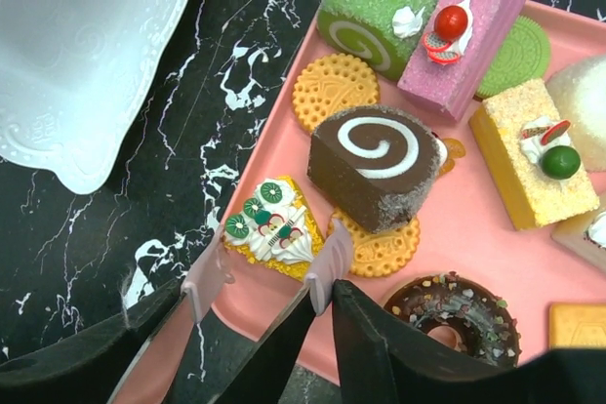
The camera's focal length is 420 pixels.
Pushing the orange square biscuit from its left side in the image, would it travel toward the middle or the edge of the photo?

the edge

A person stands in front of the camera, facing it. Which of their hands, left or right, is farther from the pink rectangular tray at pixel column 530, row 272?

right

